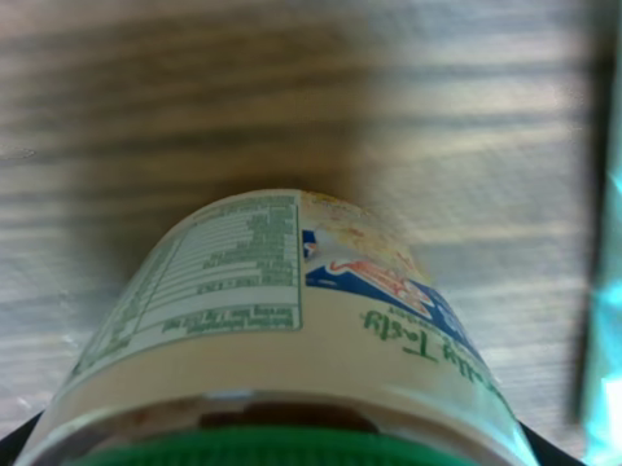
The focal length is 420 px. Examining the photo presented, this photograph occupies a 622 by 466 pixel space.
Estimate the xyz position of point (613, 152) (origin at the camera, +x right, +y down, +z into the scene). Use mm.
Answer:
(62, -17, 90)

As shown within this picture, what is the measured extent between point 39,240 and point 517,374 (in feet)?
0.423

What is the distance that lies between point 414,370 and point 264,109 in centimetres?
5.5

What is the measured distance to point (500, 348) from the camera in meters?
0.116

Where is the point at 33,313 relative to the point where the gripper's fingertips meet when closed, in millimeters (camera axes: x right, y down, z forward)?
(-62, -14, 5)

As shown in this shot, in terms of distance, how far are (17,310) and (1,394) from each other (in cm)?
3.1

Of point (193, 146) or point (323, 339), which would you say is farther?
point (193, 146)

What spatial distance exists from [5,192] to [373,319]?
0.266ft

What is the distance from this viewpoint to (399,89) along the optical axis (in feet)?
0.278

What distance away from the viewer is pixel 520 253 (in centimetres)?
10.4

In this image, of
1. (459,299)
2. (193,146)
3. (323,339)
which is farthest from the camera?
(459,299)

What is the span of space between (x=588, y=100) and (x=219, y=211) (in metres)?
0.079

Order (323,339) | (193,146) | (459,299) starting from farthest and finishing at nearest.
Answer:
(459,299) > (193,146) > (323,339)

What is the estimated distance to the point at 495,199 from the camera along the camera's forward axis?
3.82 inches

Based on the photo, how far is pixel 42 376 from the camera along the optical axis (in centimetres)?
10.8

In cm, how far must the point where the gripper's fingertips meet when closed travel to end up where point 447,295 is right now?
4.7

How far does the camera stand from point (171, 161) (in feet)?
0.283

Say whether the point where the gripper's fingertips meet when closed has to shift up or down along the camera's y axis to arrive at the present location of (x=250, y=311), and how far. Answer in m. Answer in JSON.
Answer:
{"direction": "up", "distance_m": 0.022}

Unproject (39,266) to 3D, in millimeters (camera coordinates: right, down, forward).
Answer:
(-64, 8, 94)

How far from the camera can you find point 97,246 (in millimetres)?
93

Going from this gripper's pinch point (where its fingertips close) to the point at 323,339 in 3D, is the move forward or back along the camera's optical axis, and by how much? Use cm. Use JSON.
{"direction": "back", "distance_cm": 3.4}

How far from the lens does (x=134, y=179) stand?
0.286ft

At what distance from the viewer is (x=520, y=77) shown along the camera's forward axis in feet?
0.281

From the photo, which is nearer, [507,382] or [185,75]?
[185,75]

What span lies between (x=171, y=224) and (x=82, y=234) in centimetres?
2.1

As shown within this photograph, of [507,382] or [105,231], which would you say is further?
[507,382]

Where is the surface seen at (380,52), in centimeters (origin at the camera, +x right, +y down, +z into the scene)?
(1.3, -3.5, 8.1)
